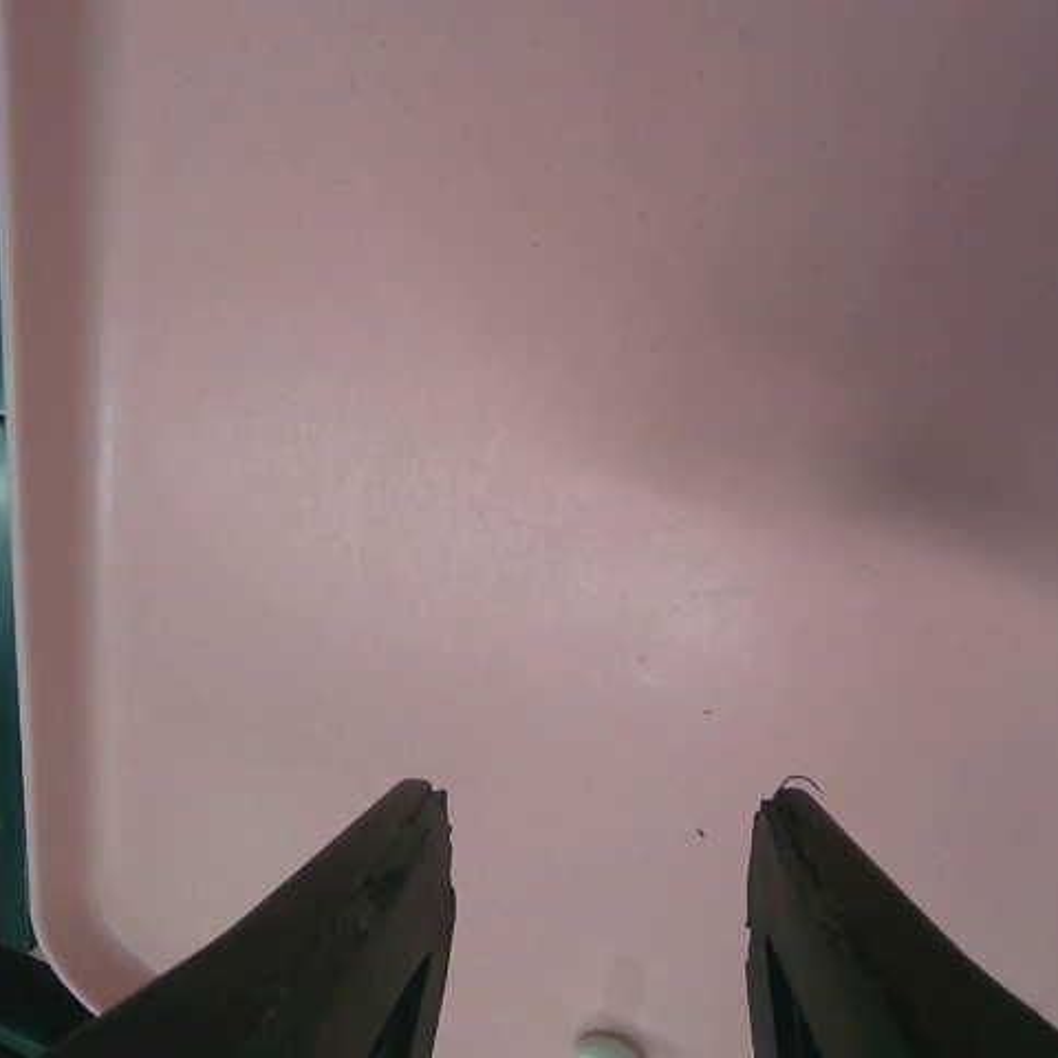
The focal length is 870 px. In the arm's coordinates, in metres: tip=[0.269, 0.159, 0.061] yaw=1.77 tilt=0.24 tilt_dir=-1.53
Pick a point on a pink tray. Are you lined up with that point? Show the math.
Pink tray: at (594, 417)
Spot straight below the gripper: (681, 624)
Offset right in the image ≈ -0.014 m
Offset up in the image ≈ 0.033 m
Image right, in the arm's axes = (cos(yaw), sin(yaw)) = (cos(1.77), sin(1.77)) = (-0.198, 0.980)
Image up, in the arm's axes = (-sin(yaw), cos(yaw)) = (-0.980, -0.198)
Move = offset right · image right + offset up · image up = -0.014 · (-0.198, 0.980) + 0.033 · (-0.980, -0.198) = (-0.030, -0.020) m
New position = tip + move = (0.269, 0.159) + (-0.030, -0.020) = (0.239, 0.139) m
Distance to move = √((-0.030)² + (-0.020)²) = 0.036 m
Lined up (within 0.02 m)? 0.036 ≥ 0.02, so no
